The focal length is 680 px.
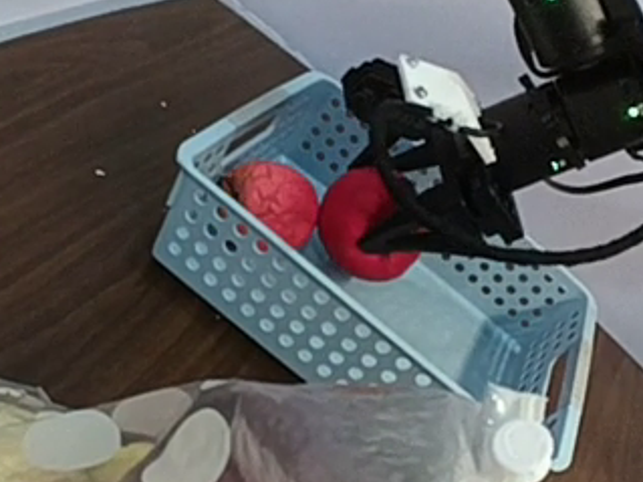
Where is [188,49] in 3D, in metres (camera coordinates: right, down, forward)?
(-0.127, -0.186, 0.630)

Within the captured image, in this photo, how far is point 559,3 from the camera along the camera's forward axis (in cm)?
35.0

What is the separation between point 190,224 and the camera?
382 millimetres

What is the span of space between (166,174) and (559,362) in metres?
0.33

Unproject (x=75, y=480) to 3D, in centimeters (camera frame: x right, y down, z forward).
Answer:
(-6.5, 6.1, 16.1)

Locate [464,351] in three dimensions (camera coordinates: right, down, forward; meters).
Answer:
(0.114, 0.087, 0.525)

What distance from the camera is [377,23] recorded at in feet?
2.39

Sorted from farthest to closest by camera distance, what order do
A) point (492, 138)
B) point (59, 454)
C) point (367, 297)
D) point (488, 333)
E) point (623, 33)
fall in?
point (488, 333)
point (367, 297)
point (492, 138)
point (623, 33)
point (59, 454)

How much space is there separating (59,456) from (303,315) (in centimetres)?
22.4

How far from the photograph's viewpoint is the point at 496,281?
55.4 centimetres

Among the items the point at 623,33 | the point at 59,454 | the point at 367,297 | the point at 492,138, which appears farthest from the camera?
the point at 367,297

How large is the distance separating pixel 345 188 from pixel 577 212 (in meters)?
0.37

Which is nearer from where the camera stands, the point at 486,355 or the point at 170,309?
the point at 170,309

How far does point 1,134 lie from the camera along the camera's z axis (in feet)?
1.43

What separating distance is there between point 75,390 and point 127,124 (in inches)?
9.46

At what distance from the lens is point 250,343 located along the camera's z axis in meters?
0.42

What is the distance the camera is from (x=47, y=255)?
39.0 cm

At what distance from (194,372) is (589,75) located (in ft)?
0.95

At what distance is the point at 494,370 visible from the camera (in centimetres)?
52.7

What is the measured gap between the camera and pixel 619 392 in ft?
2.03

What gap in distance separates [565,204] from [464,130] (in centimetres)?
37.4

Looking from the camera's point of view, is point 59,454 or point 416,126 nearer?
point 59,454

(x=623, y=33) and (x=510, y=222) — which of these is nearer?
(x=623, y=33)
